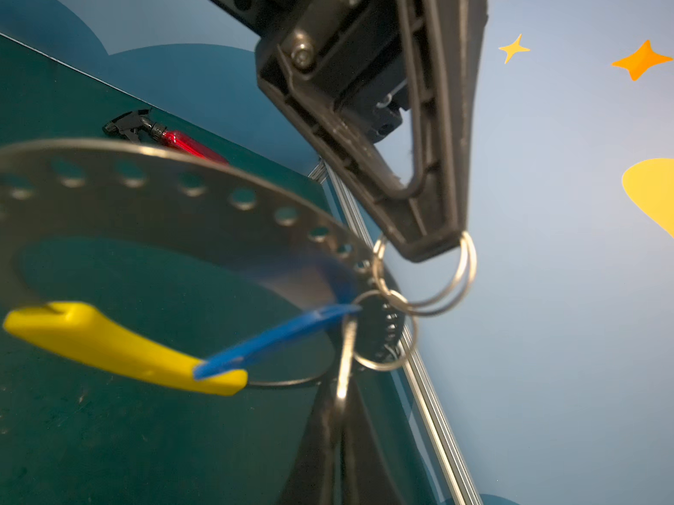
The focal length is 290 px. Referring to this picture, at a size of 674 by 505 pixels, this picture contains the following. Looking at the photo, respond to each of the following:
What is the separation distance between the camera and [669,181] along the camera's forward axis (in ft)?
1.29

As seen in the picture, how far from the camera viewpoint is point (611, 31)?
0.46 meters

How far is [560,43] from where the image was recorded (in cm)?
51.1

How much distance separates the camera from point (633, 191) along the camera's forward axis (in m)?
0.42

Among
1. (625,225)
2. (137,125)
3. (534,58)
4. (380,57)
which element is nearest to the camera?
(380,57)

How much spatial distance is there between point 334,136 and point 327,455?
2.95 inches

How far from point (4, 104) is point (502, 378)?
2.733 feet

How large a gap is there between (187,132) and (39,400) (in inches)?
19.89

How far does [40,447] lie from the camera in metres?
0.26

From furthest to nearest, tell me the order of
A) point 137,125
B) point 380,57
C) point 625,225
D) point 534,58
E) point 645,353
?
point 534,58
point 137,125
point 625,225
point 645,353
point 380,57

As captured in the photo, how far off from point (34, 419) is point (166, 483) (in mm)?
130

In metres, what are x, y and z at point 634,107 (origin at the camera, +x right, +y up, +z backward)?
(0.449, 0.205, -0.430)

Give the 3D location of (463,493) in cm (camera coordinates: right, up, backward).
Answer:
(19.6, -34.9, -48.4)

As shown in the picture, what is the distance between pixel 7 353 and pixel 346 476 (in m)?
0.37

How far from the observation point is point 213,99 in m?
0.64

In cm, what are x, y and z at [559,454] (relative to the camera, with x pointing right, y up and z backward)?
(32.4, -27.4, -45.1)

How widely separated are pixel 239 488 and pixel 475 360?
416 mm

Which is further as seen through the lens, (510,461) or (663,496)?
(510,461)

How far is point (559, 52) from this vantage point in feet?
1.67

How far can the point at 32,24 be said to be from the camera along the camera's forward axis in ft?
1.52

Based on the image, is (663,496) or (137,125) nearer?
(663,496)

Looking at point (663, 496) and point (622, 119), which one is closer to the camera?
point (663, 496)

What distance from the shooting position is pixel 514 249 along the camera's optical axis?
20.43 inches
